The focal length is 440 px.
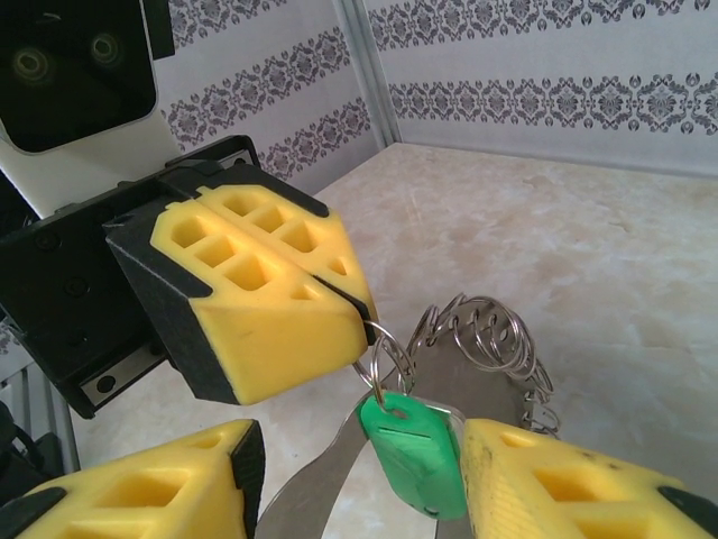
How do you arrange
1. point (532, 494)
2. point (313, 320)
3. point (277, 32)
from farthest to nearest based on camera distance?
point (277, 32), point (313, 320), point (532, 494)

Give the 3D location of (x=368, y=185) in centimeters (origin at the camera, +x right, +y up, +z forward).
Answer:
(1.6, 15.7, 78.4)

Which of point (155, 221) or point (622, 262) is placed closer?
point (155, 221)

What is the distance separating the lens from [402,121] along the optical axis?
90.3 cm

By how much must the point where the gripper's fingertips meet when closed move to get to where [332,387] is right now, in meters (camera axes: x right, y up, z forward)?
(-0.027, -0.077, 0.343)

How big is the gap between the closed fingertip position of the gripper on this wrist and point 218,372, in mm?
44

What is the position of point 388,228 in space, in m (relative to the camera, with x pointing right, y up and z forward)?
(0.043, 0.067, 0.645)

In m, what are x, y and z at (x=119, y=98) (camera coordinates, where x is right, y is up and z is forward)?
(-0.072, 0.053, 0.131)

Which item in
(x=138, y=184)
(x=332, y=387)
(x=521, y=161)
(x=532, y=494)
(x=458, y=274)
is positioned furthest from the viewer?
(x=521, y=161)

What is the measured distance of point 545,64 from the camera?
1.988ft

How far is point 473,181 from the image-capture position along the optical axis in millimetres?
671

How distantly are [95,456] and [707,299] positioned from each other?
615 mm

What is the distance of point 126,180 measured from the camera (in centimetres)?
14.6

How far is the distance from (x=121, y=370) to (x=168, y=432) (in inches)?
14.24

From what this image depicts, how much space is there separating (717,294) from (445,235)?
0.960ft

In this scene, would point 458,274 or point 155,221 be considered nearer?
point 155,221

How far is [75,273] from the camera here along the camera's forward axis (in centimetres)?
12.6

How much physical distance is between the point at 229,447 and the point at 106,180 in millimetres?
107

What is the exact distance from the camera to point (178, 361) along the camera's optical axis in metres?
0.128

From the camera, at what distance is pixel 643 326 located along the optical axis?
376mm

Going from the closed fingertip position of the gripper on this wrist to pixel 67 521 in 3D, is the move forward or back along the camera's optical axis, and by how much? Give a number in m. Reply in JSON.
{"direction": "back", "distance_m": 0.036}

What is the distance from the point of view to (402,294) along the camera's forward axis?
0.516 metres

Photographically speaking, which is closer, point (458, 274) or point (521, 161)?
point (458, 274)

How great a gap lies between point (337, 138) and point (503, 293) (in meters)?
0.546

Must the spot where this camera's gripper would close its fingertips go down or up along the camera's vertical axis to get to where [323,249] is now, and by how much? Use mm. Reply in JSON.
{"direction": "up", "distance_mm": 42}

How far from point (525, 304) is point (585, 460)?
0.392 metres

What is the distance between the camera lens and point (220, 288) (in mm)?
104
